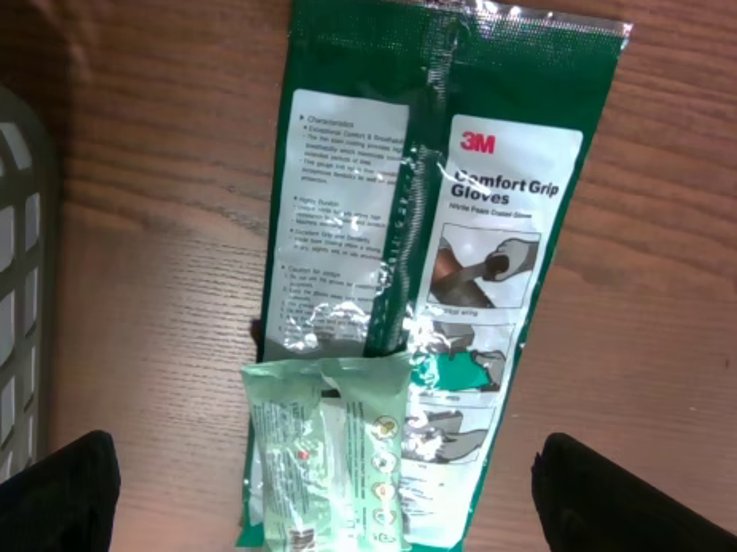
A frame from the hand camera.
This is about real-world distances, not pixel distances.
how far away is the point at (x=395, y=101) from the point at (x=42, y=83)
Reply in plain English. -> About 15.6 cm apart.
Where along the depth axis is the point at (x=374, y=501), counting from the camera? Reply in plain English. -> The camera is 26.9 cm from the point at (x=374, y=501).
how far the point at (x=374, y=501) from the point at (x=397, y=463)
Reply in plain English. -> Just about 2.8 cm.
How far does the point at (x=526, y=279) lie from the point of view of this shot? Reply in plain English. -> Somewhere near 25.9 cm.
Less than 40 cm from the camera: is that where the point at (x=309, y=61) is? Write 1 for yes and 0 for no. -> 1
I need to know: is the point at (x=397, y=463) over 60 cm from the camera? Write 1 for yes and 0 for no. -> 0
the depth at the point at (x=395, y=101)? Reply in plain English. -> Estimated at 22.5 cm.
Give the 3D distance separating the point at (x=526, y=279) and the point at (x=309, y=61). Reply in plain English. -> About 14.3 cm apart.
